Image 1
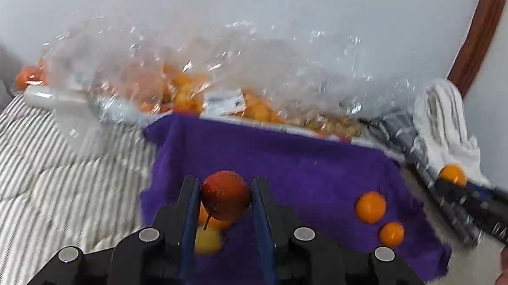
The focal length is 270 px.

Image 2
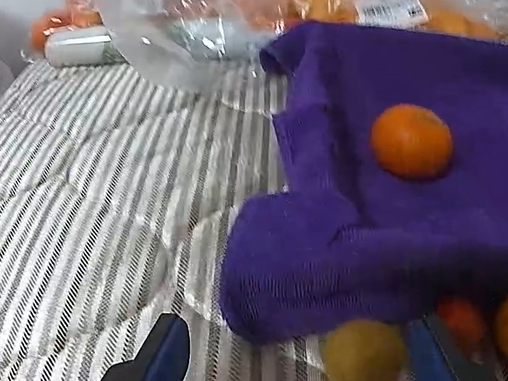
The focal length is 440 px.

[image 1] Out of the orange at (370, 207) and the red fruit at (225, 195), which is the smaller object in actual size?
the red fruit

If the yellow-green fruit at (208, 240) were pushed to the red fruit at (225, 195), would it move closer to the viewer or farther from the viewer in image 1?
closer

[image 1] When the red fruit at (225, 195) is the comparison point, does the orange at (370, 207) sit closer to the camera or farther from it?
farther

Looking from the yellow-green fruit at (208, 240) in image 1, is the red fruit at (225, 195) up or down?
up

